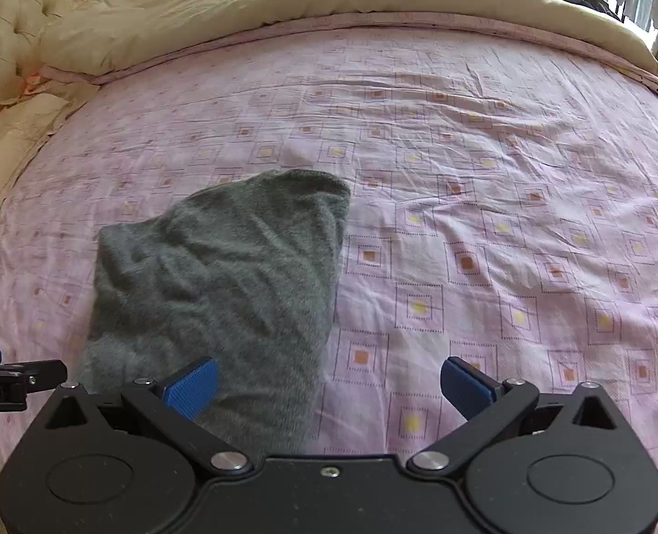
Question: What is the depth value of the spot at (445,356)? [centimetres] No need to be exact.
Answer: 23cm

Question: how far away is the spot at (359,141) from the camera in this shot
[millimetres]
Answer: 362mm

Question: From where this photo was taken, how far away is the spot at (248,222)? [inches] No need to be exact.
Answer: 11in

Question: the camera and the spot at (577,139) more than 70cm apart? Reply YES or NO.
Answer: NO

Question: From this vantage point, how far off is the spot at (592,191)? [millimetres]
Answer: 289mm

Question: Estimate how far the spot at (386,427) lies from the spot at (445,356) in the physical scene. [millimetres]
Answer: 65mm

